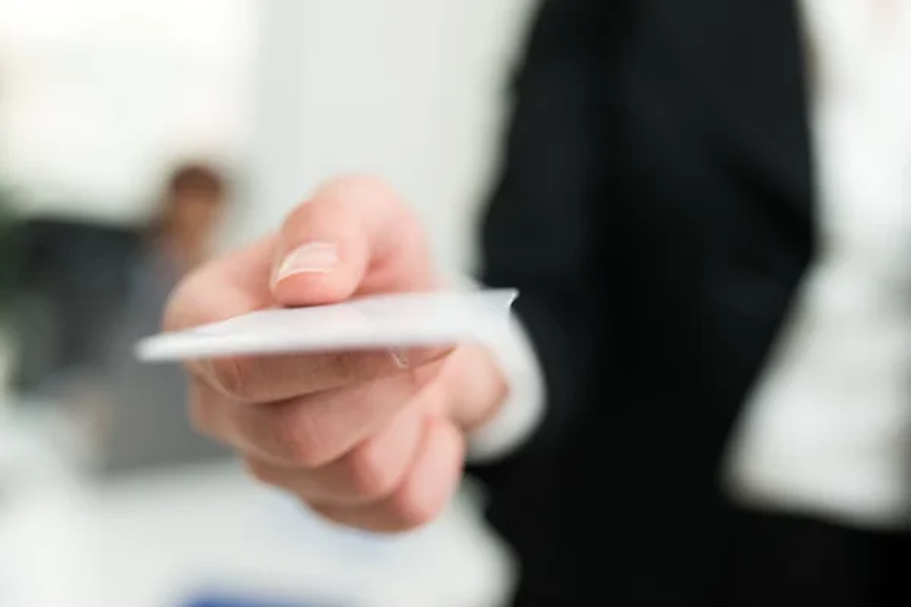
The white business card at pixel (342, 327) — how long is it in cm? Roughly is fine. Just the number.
9

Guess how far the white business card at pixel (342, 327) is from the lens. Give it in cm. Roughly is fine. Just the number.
37

